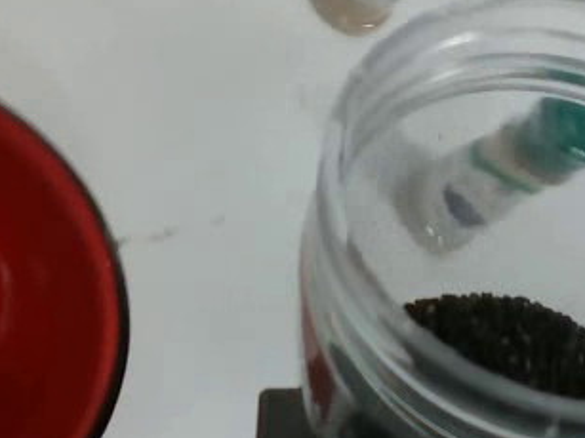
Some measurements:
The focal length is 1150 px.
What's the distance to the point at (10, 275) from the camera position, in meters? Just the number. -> 0.375
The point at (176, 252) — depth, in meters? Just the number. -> 0.431
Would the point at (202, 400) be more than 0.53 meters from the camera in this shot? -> nope
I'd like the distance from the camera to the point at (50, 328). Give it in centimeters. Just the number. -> 36.2
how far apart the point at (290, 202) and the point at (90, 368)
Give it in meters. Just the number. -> 0.142
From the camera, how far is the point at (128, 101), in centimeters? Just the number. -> 44.7
